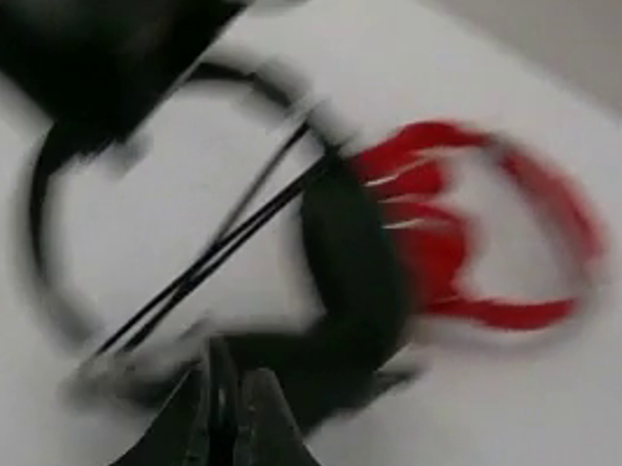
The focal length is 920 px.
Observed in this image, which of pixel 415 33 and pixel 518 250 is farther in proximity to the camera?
pixel 415 33

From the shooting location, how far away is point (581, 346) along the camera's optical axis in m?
0.612

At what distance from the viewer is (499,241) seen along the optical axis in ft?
2.160

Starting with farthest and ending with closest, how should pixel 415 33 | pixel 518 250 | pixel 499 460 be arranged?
pixel 415 33, pixel 518 250, pixel 499 460

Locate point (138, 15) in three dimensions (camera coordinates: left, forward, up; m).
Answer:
(0.059, 0.314, 0.074)

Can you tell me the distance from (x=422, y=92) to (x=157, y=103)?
425 millimetres

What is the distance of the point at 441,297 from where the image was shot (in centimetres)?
57.7

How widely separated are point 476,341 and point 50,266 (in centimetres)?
29.5

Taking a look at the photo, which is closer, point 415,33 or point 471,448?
point 471,448

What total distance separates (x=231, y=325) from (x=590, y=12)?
0.403 metres

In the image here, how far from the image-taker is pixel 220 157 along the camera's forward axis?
0.661m

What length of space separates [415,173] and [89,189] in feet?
0.722

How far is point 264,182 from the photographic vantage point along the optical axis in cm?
65.0

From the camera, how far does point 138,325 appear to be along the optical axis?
55.4 cm

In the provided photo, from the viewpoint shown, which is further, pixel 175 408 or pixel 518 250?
pixel 518 250

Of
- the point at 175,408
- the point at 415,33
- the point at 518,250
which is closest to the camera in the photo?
the point at 175,408

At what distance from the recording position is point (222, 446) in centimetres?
10.5

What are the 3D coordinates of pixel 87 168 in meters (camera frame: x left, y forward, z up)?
(0.156, 0.630, 0.044)

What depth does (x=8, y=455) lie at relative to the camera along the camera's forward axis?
0.489m

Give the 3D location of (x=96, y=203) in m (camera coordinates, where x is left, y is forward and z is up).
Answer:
(0.145, 0.613, 0.019)

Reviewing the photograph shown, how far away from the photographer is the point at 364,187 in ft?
1.449

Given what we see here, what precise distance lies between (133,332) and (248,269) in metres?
0.091

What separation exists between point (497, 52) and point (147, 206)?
35.4 cm
